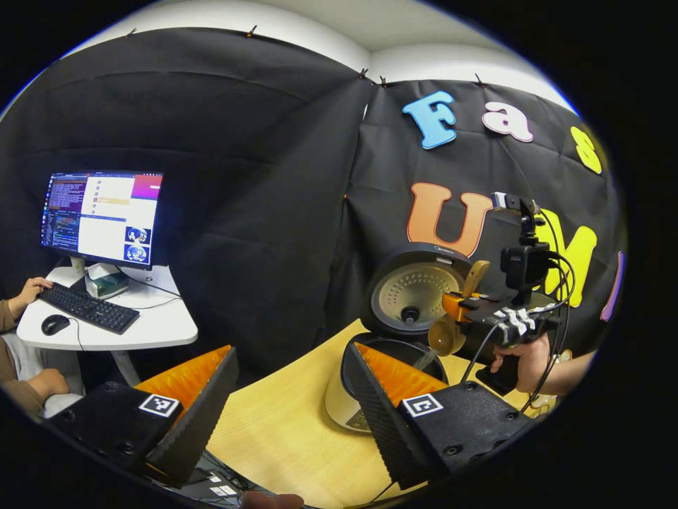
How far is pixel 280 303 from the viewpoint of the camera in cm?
90.6

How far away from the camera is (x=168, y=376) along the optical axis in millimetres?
74

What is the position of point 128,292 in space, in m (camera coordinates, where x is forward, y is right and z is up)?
(0.423, -0.599, -0.126)

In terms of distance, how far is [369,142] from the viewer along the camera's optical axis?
92.5cm

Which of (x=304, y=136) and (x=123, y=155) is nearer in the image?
(x=123, y=155)

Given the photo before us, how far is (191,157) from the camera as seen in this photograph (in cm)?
57.8

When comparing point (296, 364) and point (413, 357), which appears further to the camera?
point (296, 364)

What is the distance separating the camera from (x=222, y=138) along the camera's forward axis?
0.616 m

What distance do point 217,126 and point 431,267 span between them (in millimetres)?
809

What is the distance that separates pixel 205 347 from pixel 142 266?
0.635m

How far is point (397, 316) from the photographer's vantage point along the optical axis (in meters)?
0.443

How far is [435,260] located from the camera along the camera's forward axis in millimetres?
354

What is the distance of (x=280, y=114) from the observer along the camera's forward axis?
70.6 cm

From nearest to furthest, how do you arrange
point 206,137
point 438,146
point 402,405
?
point 402,405
point 206,137
point 438,146

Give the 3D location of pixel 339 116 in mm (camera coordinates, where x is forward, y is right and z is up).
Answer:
(856, 36, 722)

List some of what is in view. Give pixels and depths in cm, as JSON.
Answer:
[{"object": "rice cooker", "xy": [407, 304], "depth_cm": 43.2}]

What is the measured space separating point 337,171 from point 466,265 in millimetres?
748

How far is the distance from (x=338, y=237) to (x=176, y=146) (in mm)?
774
